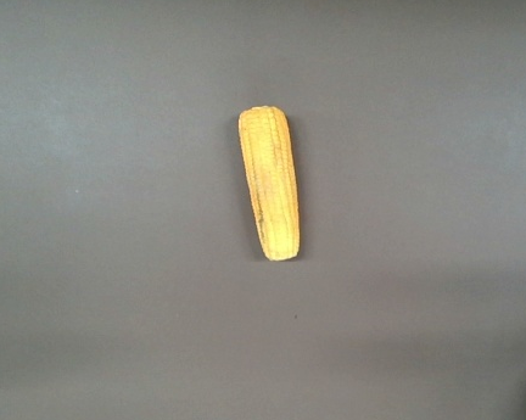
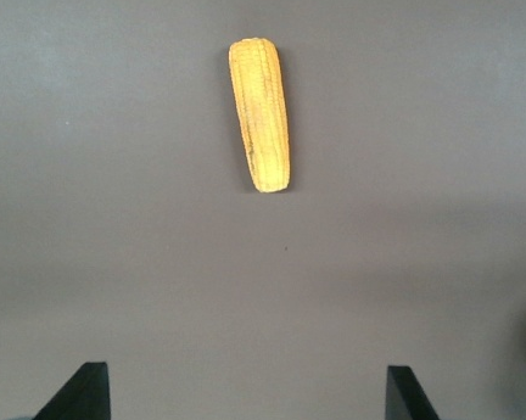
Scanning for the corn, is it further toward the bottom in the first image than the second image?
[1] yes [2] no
1
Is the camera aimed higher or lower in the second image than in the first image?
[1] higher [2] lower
2
